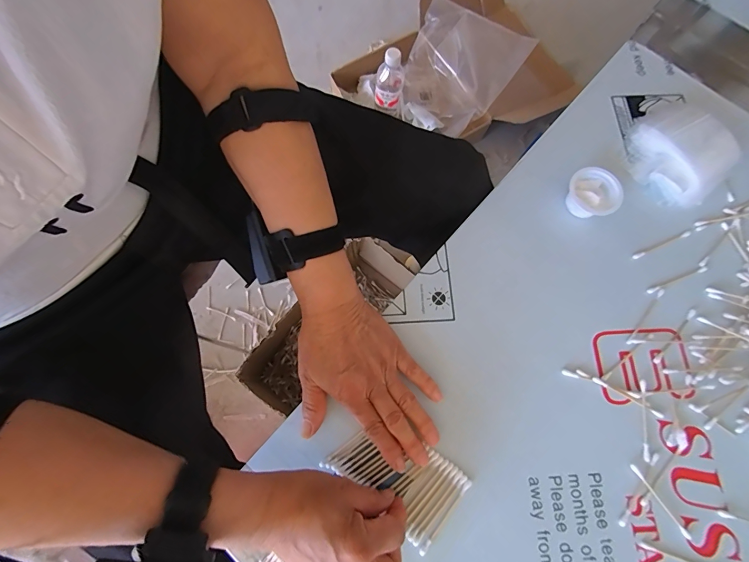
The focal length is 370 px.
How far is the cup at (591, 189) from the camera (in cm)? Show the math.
Opposite edges: (566, 196), (623, 196)
Actual span ≈ 6.2 cm
Apparent span = 623 − 566 = 57 px
Distance from the camera = focal length × actual span / apparent span = 370 × 6.2 / 57 = 40.2 cm
